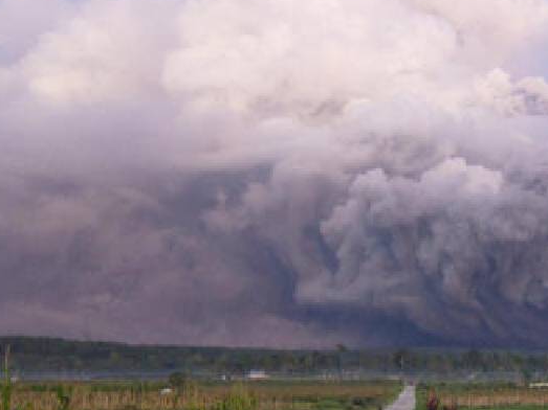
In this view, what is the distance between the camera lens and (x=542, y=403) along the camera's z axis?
229ft

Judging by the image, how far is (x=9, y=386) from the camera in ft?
64.9

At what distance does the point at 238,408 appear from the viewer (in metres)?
33.1

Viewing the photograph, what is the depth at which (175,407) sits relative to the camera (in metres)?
32.5

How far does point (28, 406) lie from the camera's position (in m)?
25.1

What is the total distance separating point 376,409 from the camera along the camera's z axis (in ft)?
215
